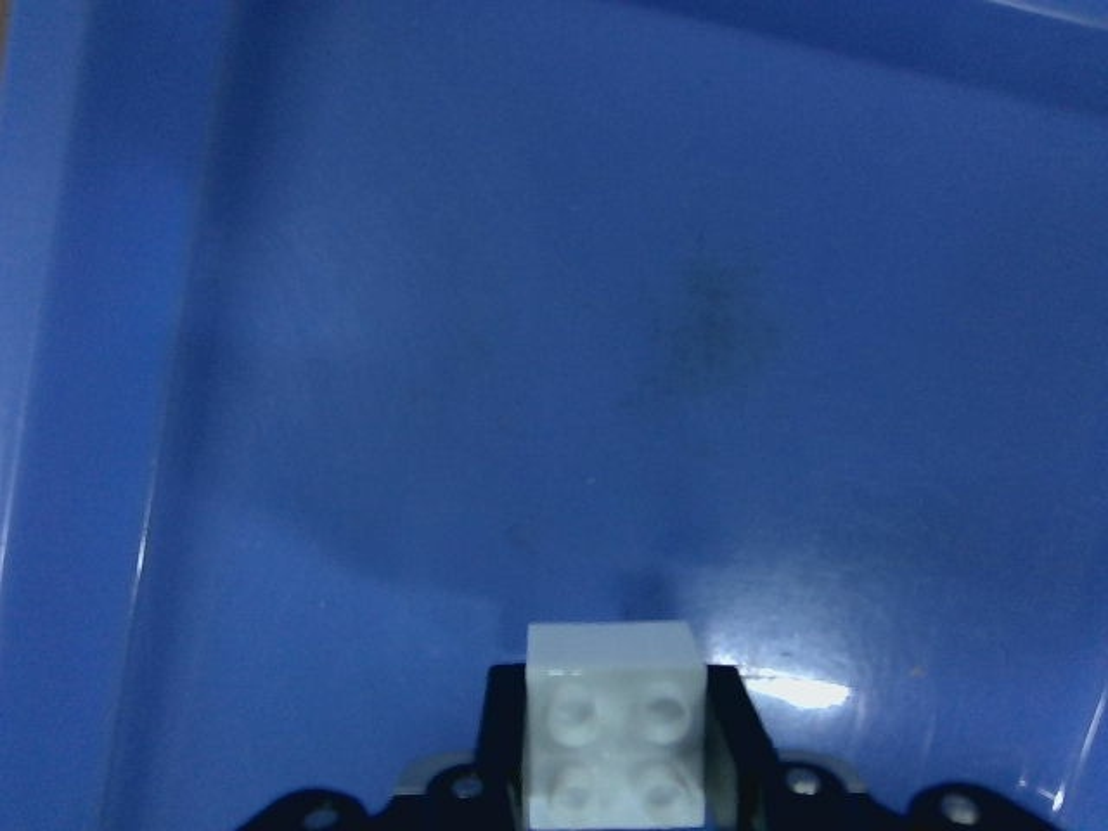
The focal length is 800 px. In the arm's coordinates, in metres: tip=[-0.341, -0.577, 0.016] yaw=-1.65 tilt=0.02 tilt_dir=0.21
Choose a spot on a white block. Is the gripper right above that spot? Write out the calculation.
White block: pixel (613, 757)
Spot straight below the gripper: (620, 706)
Error right in the image ≈ -0.002 m
Error up in the image ≈ 0.000 m
Image right, in the arm's axes = (cos(yaw), sin(yaw)) = (cos(-1.65), sin(-1.65)) = (-0.079, -0.997)
Image up, in the arm's axes = (-sin(yaw), cos(yaw)) = (0.997, -0.079)
Move = error right × image right + error up × image up = -0.002 × (-0.079, -0.997) + 0.000 × (0.997, -0.079) = (0.000, 0.002) m
Goal = tip + move = (-0.341, -0.577) + (0.000, 0.002) = (-0.341, -0.575) m
Length of the move = √(0.000² + 0.002²) = 0.002 m
Lined up (within 0.02 m)? 0.002 < 0.02, so yes
